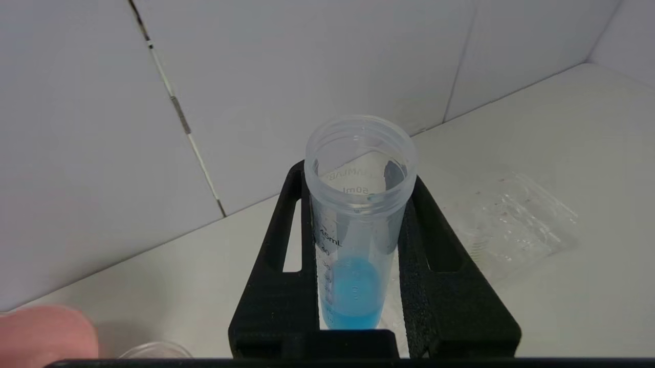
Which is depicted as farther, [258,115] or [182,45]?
[258,115]

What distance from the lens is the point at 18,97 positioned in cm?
25.7

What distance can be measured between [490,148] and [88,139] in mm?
544

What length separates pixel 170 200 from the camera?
39.8cm

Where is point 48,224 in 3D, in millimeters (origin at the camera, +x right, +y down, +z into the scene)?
(-285, 45, 337)

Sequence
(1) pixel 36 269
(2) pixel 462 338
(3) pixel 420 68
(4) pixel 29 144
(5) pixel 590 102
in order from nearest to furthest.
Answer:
1. (2) pixel 462 338
2. (4) pixel 29 144
3. (1) pixel 36 269
4. (3) pixel 420 68
5. (5) pixel 590 102

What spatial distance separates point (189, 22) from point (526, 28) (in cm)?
51.3

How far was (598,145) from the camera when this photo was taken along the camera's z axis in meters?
0.533

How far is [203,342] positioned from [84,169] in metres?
0.218

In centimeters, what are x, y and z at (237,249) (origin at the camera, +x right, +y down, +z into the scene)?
(-11.4, 8.9, 43.6)

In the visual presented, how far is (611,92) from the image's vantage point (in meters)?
0.624

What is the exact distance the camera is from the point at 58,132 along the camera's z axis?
0.939 feet

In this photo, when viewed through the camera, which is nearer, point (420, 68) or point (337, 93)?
point (337, 93)

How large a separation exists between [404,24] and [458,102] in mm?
221

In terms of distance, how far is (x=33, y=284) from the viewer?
377 millimetres

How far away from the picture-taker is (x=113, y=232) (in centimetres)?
38.6

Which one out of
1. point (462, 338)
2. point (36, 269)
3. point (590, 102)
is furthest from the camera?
point (590, 102)

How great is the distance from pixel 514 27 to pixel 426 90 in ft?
0.566

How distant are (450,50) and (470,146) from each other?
16.1cm

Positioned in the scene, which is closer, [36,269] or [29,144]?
[29,144]

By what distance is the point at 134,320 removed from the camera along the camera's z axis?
0.375 meters

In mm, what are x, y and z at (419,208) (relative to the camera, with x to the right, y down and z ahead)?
(29, 8, 102)

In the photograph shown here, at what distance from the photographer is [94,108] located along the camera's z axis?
0.289 m
